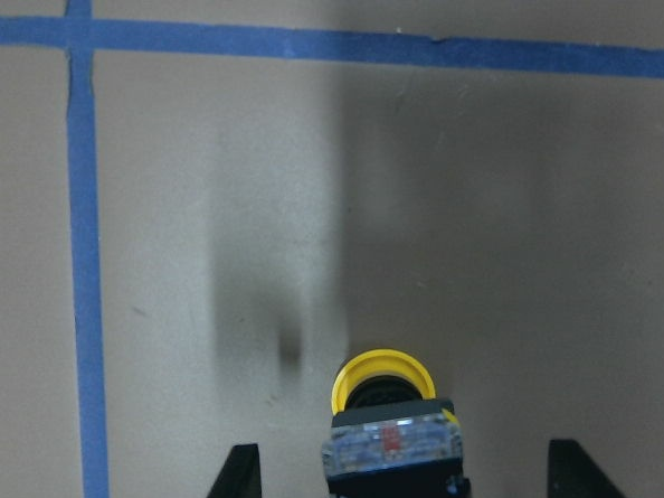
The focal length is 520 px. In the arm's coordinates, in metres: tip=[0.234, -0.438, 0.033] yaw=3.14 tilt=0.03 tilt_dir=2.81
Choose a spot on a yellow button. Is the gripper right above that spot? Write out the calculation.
Yellow button: pixel (385, 447)
Where the gripper would land: (401, 456)
Gap right in the picture ≈ -0.006 m
Gap up in the picture ≈ 0.016 m
Picture right, in the arm's axes = (cos(yaw), sin(yaw)) = (cos(3.14), sin(3.14)) = (-1.000, 0.002)
Picture up, in the arm's axes = (-sin(yaw), cos(yaw)) = (-0.002, -1.000)
Move = gap right * picture right + gap up * picture up = -0.006 * (-1.000, 0.002) + 0.016 * (-0.002, -1.000) = (0.006, -0.016) m
Target = tip + move = (0.234, -0.438) + (0.006, -0.016) = (0.240, -0.454) m
Distance to move = sqrt(0.006^2 + (-0.016)^2) = 0.017 m
Lined up (within 0.02 m)? 0.017 < 0.02, so yes
